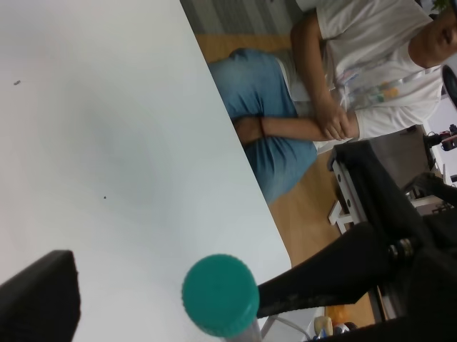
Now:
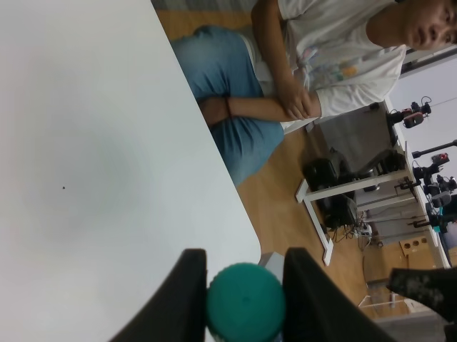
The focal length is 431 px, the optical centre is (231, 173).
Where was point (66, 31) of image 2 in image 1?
[115, 51]
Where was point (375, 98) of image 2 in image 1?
[417, 120]
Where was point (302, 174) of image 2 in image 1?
[335, 196]
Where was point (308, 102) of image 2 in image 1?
[346, 122]
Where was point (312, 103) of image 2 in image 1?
[350, 124]
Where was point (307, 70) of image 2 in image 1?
[346, 90]
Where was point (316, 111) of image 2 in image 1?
[354, 132]
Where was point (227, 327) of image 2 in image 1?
moved
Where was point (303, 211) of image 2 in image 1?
[335, 233]
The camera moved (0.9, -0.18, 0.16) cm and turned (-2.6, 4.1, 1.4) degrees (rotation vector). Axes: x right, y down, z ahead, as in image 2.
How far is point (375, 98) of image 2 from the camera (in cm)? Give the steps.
Match in image 1: (417, 120)
Lens distortion: small
Without the rotation = (417, 120) rotated by (2.6, -4.1, -1.4) degrees = (381, 98)
Shift in x = 381 - 375 = 6 px, too small to triangulate
Depth ≈ 108.9 cm
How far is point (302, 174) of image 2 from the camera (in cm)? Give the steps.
Match in image 1: (335, 196)
Lens distortion: small
Without the rotation = (335, 196) rotated by (2.6, -4.1, -1.4) degrees = (303, 174)
Shift in x = 303 - 302 = 1 px, too small to triangulate
Depth ≈ 290.9 cm
